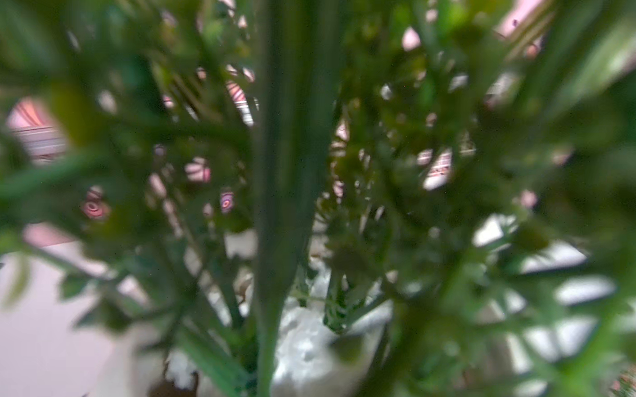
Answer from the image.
> What's the distance to the surface at [263, 379] from the camera position? I need it in mm. Answer in JSON.
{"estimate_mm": 77}
> I wonder if the surface at [365, 350] is further away from the camera than the surface at [549, 26]. Answer in JSON.
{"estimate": true}
> Based on this photo, what's the distance between the surface at [572, 328] and the surface at [194, 166]? I need it in mm. Answer in JSON.
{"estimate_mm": 62}
> camera to the surface at [194, 166] distance pls
I need it in mm. Answer in JSON.
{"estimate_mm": 45}
